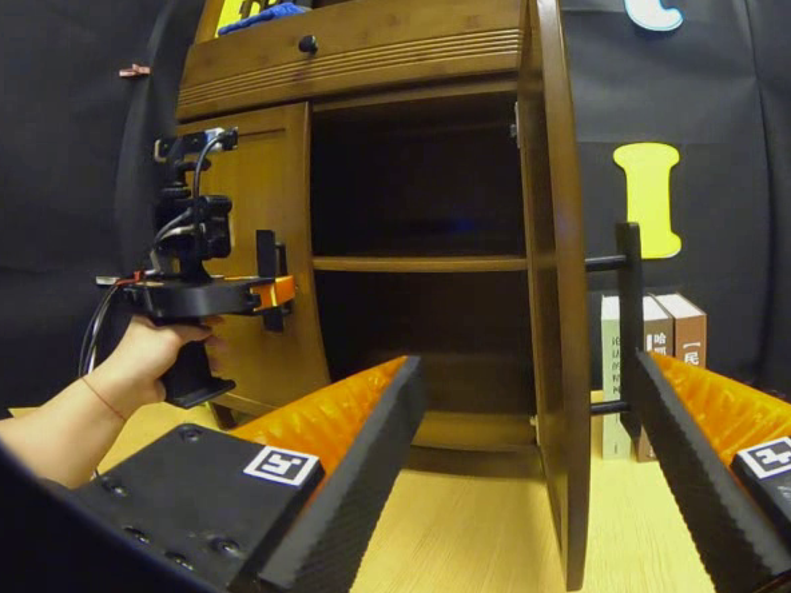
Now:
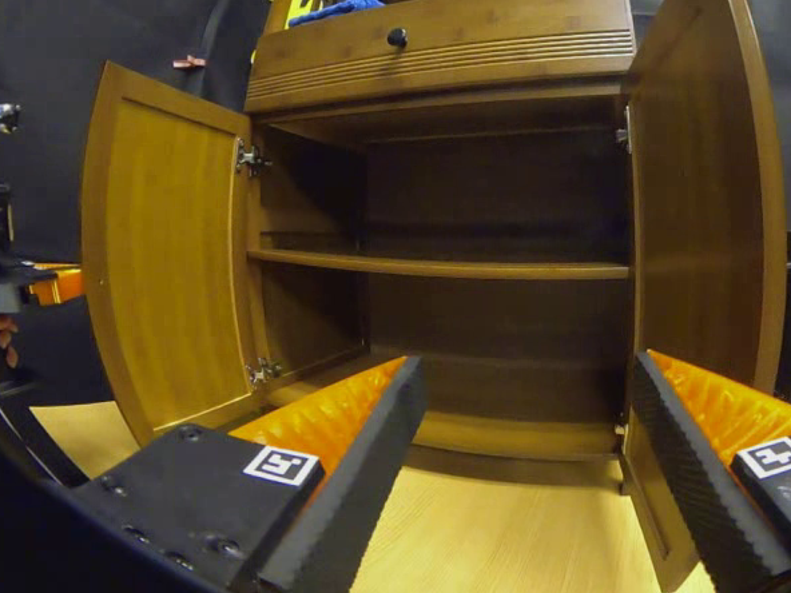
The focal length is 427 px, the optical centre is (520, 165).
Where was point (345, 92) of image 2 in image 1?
[263, 98]
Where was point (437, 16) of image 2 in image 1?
[346, 21]
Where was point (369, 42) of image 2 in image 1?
[283, 48]
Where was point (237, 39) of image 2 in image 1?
[177, 47]
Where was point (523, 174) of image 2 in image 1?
[446, 172]
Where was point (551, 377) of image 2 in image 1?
[485, 371]
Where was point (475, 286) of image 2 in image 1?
[406, 283]
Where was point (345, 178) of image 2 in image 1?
hidden
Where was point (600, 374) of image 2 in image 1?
[534, 367]
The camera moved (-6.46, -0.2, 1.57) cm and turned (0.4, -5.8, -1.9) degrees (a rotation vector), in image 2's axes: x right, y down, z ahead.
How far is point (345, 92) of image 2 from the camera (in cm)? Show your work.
Same point in image 1: (263, 98)
Lens distortion: too large to triangulate
Estimated depth ~ 51.7 cm
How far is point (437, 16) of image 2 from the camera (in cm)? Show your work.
Same point in image 1: (346, 21)
Lens distortion: too large to triangulate
Estimated depth ~ 51.4 cm
